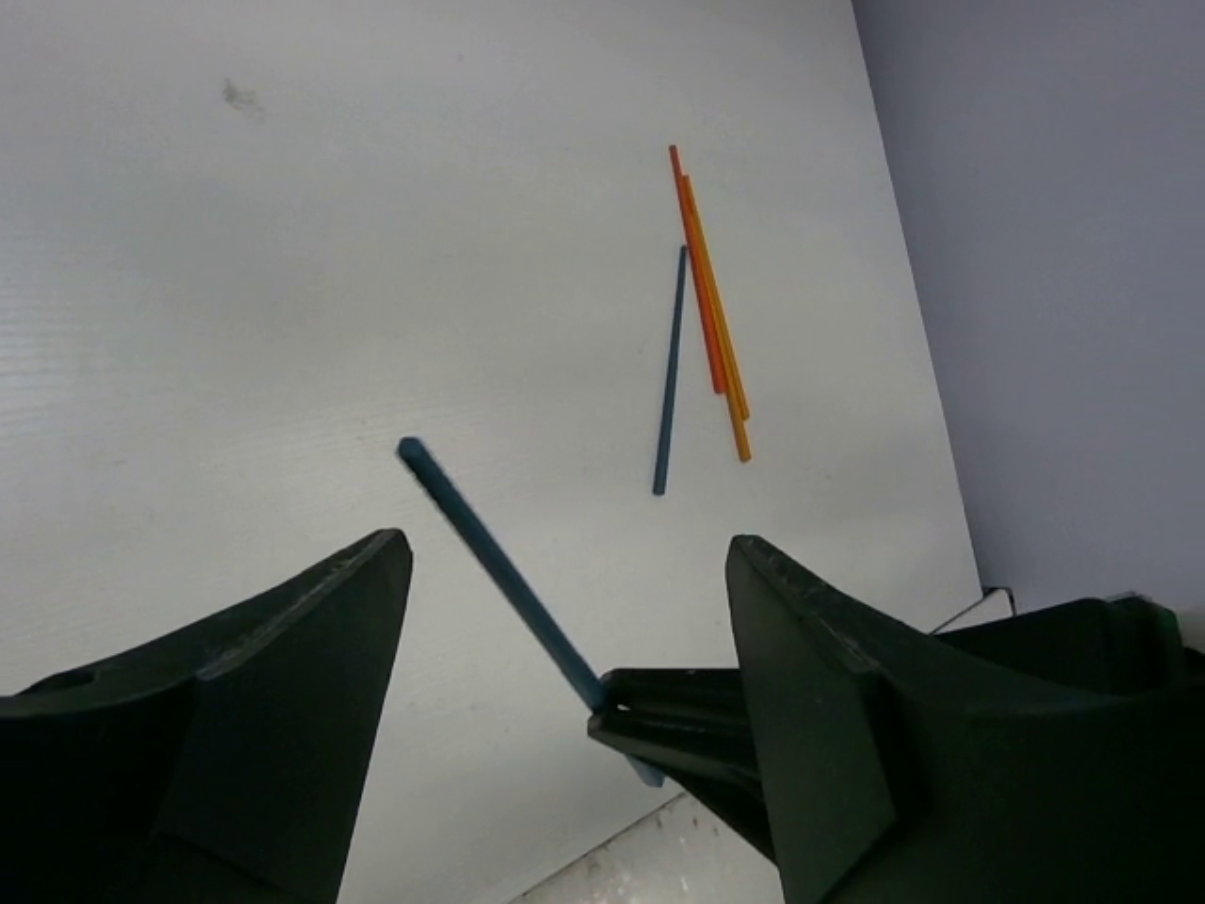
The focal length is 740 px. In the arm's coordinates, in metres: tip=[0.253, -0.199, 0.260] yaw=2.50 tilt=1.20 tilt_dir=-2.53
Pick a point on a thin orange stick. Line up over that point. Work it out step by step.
Thin orange stick: at (691, 243)
Spot straight below the gripper: (257, 584)
Gap right in the image ≈ 0.272 m
Gap up in the image ≈ 0.254 m
Image right, in the arm's axes = (cos(yaw), sin(yaw)) = (cos(2.50), sin(2.50)) = (-0.801, 0.598)
Image up, in the arm's axes = (-sin(yaw), cos(yaw)) = (-0.598, -0.801)
Move = gap right × image right + gap up × image up = 0.272 × (-0.801, 0.598) + 0.254 × (-0.598, -0.801) = (-0.370, -0.041) m
Target = tip + move = (0.253, -0.199) + (-0.370, -0.041) = (-0.117, -0.240) m
Distance to move = √((-0.370)² + (-0.041)²) = 0.372 m
Lined up already (within 0.02 m)? 0.372 ≥ 0.02, so no
